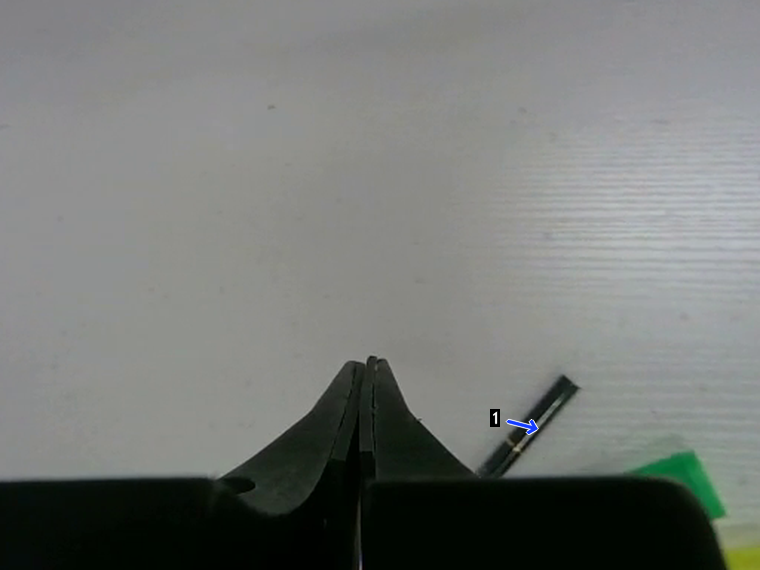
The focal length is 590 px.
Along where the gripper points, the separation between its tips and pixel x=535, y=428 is 3cm.
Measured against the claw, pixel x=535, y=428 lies right.
